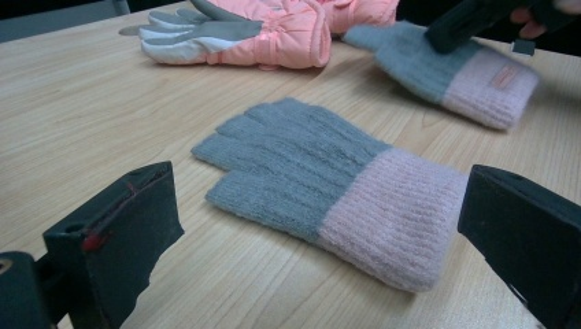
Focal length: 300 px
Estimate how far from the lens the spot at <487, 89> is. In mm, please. About 227 millimeters from the camera.
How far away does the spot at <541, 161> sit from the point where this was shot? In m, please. Estimated at 0.195 meters.
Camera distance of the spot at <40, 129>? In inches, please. 8.8 inches.
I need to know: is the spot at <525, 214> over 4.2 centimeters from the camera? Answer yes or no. yes
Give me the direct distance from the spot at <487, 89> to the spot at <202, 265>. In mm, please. Close to 236 millimeters.
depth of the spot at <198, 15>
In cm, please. Approximately 33.6 centimeters.
